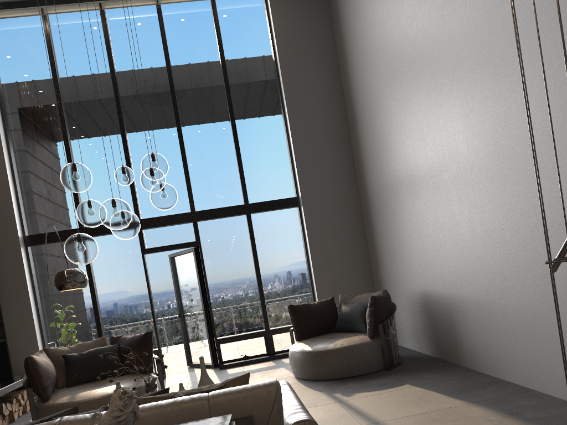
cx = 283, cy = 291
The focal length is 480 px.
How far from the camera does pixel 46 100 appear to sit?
293 inches

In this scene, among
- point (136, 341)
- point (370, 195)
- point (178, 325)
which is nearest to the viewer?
point (136, 341)

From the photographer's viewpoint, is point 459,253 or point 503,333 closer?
point 503,333

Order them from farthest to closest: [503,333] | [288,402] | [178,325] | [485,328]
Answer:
[178,325] → [485,328] → [503,333] → [288,402]

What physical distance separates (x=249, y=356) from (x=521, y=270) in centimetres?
479

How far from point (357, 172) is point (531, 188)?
4258 mm

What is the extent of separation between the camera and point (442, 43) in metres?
4.59

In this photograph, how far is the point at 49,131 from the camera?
746cm

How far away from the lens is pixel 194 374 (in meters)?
7.54

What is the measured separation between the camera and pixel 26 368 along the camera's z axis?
5039mm

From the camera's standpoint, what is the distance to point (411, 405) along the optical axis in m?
4.17

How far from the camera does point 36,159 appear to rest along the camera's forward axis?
7440mm

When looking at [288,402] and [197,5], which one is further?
[197,5]

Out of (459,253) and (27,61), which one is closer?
(459,253)

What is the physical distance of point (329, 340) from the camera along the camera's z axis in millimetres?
5966

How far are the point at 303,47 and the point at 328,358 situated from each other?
16.7 feet

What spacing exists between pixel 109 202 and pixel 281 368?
394 centimetres

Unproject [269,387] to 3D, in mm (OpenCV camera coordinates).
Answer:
(-61, 433, 2180)

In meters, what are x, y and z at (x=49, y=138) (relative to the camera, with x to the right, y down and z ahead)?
(-3.60, -2.35, 7.47)

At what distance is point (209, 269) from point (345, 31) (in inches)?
163

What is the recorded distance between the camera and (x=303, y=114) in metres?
7.68

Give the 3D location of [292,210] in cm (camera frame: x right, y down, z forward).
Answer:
(15, -133, 794)

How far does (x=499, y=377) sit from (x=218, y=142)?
18.0 feet
